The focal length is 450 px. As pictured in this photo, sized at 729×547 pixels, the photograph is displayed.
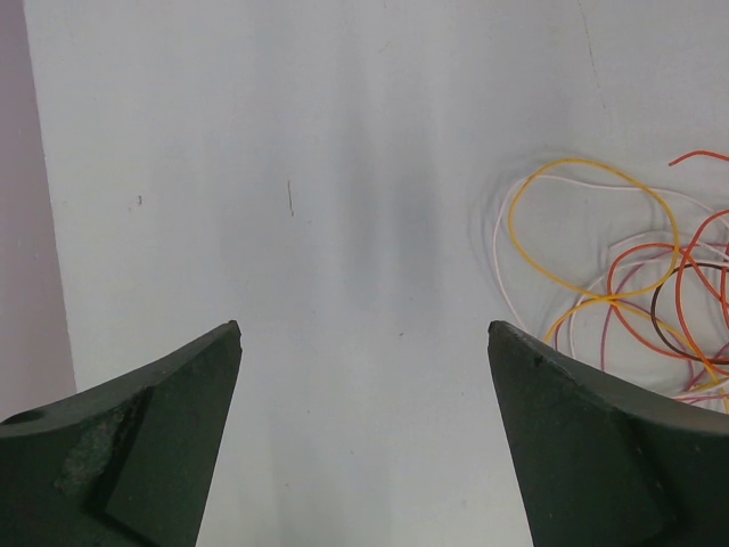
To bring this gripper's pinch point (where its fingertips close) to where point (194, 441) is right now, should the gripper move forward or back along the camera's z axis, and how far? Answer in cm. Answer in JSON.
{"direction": "back", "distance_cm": 4.1}

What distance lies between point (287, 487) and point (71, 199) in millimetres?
311

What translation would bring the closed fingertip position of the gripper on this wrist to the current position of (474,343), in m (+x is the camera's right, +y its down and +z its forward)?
(0.071, 0.025, 0.139)

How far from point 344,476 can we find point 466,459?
94 millimetres

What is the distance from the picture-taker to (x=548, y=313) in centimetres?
27.1

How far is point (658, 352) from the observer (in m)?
0.254

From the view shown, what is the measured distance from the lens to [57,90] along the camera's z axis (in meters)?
0.382

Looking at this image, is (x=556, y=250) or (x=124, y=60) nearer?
(x=556, y=250)

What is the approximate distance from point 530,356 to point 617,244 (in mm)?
180

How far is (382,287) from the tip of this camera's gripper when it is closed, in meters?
0.156

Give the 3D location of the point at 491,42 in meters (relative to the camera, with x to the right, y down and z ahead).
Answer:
(0.074, -0.140, 0.264)

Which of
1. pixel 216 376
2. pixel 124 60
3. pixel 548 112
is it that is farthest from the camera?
pixel 124 60

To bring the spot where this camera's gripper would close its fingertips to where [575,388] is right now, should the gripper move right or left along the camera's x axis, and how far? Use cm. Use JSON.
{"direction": "right", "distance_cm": 4.3}

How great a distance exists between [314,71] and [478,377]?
0.766 feet

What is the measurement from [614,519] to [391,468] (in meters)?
0.263

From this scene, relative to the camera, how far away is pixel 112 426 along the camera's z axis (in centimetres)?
7.5

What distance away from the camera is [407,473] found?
0.315 meters

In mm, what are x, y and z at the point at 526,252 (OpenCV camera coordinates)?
(97, -15, 272)

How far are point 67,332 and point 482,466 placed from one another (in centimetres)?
38.4

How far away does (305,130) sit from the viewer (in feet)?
1.017

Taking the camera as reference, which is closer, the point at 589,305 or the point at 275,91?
the point at 589,305

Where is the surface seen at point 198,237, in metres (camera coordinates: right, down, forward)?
(-0.134, -0.031, 0.350)

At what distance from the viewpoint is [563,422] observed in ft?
0.305

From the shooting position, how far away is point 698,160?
0.238 meters

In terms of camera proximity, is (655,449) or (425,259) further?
(425,259)

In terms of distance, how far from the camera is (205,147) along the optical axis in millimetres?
338

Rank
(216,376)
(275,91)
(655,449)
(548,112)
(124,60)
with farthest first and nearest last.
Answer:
(124,60), (275,91), (548,112), (216,376), (655,449)
